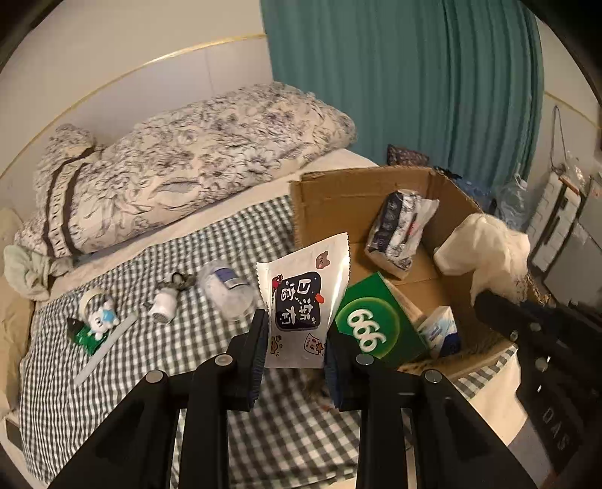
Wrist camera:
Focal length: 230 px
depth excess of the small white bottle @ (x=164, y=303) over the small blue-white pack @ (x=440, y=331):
12.2 cm.
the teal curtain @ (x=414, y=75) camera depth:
117.8 cm.
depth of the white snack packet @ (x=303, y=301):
10.1 cm.
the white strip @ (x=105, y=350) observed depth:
30.0 cm.
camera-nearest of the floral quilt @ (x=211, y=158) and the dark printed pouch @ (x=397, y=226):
The dark printed pouch.
